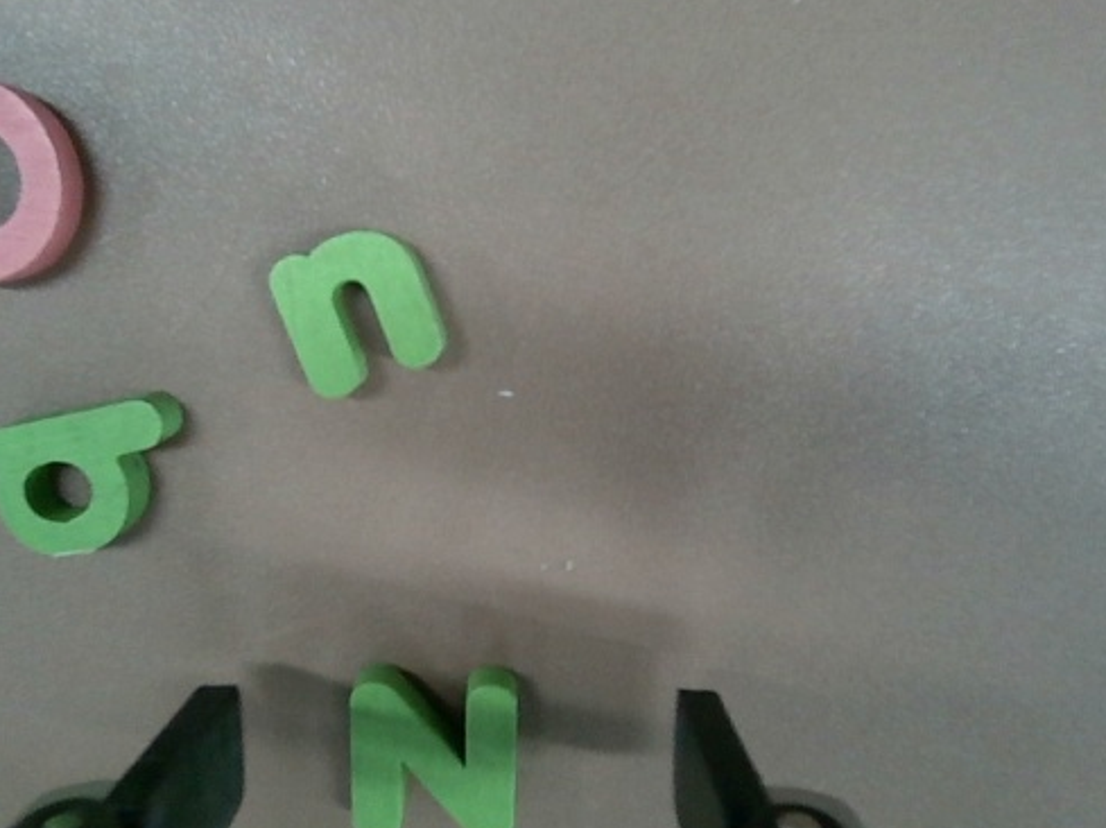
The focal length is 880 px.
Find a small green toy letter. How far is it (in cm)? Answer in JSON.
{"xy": [401, 736], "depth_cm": 15.6}
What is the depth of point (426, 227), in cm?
14.6
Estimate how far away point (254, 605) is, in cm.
16.0
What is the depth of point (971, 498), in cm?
15.4
